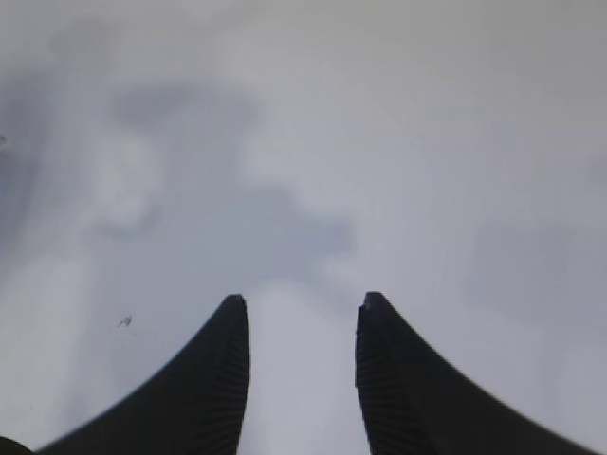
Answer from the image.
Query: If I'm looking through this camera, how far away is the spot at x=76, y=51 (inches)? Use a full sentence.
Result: The range from the camera to the spot at x=76, y=51 is 12.5 in.
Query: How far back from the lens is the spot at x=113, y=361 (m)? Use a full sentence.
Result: The estimated depth of the spot at x=113, y=361 from the camera is 0.279 m.
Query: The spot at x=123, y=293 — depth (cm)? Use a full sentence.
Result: The range from the camera to the spot at x=123, y=293 is 28.7 cm.
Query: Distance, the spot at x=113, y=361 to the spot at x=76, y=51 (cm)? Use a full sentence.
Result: The distance separating the spot at x=113, y=361 and the spot at x=76, y=51 is roughly 20.5 cm.
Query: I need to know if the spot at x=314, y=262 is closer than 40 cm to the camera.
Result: yes
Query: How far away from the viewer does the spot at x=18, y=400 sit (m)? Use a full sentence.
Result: Relative to the camera, the spot at x=18, y=400 sits at a depth of 0.270 m.
